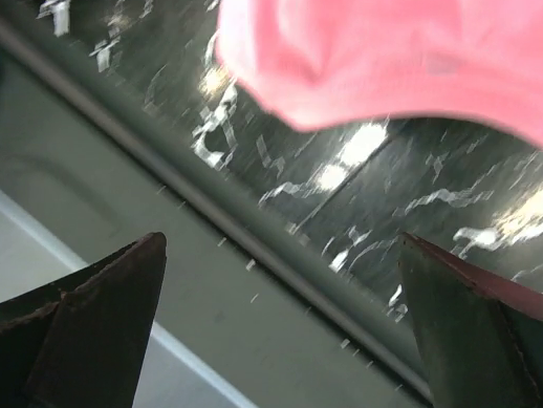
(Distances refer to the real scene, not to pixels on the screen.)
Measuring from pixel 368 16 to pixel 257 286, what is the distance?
0.186 m

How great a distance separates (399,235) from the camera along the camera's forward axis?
0.770 feet

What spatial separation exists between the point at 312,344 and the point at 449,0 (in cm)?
23.0

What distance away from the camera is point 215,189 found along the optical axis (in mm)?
270

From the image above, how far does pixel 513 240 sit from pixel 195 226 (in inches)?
7.65

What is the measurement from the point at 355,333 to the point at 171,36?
222mm

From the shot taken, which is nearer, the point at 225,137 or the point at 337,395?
the point at 225,137

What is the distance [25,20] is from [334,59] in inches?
8.10

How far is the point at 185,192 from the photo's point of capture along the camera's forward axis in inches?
10.98

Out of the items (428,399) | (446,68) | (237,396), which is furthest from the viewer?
(237,396)

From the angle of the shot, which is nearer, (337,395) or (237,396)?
(337,395)

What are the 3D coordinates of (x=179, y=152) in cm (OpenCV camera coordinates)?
(-5.9, -3.3, 26.7)

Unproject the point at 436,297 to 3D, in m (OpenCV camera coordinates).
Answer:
(0.045, 0.026, 0.112)

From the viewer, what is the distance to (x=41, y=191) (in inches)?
12.63

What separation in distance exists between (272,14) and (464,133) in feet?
0.360

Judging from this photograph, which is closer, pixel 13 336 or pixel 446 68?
pixel 13 336

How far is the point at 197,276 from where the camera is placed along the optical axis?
0.304 metres

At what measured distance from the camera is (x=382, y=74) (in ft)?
0.635

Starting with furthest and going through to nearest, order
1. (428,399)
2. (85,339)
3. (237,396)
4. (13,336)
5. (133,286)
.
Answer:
(237,396)
(428,399)
(133,286)
(85,339)
(13,336)

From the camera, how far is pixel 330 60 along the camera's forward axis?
192 millimetres

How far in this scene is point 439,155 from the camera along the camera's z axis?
0.207 metres

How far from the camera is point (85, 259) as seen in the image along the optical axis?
1.112ft

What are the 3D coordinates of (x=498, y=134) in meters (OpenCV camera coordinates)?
(0.109, -0.033, 0.193)
